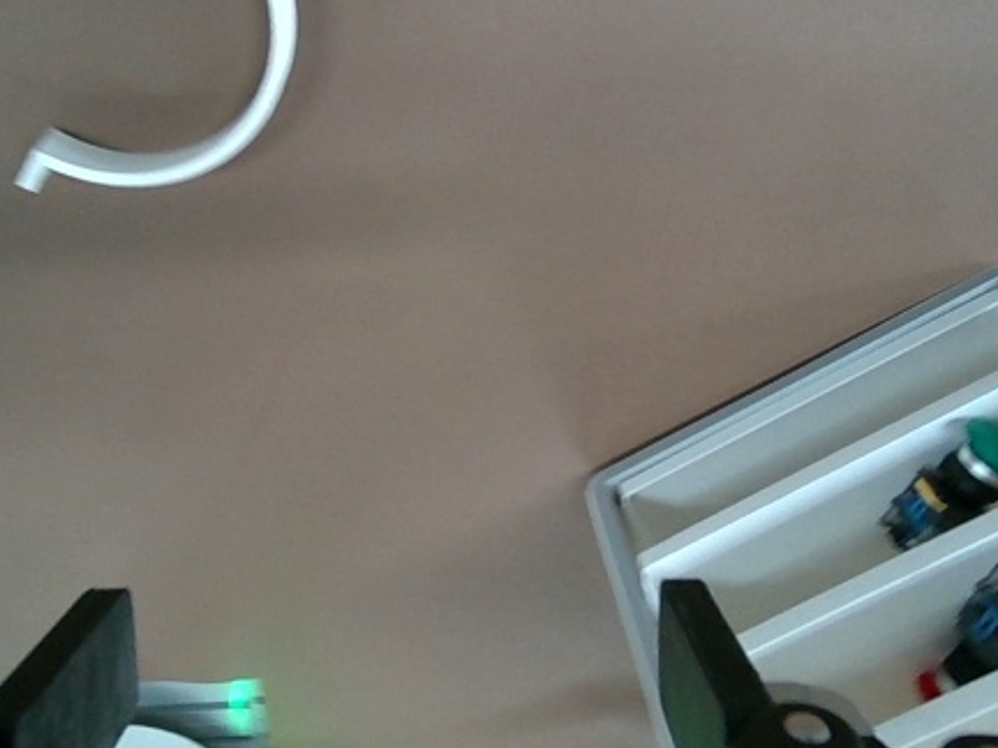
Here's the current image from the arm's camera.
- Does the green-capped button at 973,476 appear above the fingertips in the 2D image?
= yes
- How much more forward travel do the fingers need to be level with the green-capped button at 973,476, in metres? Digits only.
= 0.270
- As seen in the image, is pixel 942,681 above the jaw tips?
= no
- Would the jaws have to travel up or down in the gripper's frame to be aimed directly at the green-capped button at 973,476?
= down
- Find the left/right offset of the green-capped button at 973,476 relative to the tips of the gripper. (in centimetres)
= 26.4 right
